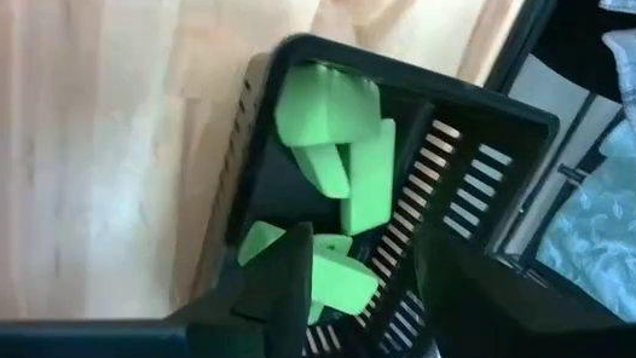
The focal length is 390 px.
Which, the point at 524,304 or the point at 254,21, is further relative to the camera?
the point at 254,21

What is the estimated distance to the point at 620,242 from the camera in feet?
5.24

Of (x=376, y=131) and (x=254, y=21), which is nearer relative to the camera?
(x=254, y=21)

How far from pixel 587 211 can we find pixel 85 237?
205.0cm

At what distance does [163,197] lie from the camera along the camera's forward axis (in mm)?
145

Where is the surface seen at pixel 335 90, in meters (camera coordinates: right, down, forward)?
(0.006, -0.028, 0.123)

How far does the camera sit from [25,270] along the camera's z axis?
0.14 metres

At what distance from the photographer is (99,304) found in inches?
6.17

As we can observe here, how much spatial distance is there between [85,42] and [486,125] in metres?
0.14

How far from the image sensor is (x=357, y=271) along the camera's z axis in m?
0.17

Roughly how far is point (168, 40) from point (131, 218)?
0.215ft

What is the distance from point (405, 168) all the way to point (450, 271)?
10.3cm

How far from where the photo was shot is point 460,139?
0.16 m

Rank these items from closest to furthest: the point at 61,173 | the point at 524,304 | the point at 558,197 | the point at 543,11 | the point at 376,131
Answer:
the point at 524,304
the point at 61,173
the point at 376,131
the point at 543,11
the point at 558,197

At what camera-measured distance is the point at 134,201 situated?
141 millimetres

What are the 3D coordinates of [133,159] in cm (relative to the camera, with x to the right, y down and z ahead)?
(-6.2, -0.7, 13.3)

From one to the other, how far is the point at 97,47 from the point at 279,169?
7.4cm

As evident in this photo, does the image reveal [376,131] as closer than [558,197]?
Yes

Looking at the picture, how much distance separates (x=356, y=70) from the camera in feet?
0.31

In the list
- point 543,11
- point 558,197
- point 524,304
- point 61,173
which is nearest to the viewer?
point 524,304

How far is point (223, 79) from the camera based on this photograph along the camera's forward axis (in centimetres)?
13.2

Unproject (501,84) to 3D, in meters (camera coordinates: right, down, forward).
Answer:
(0.090, -0.047, 0.188)

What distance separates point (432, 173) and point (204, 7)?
113mm
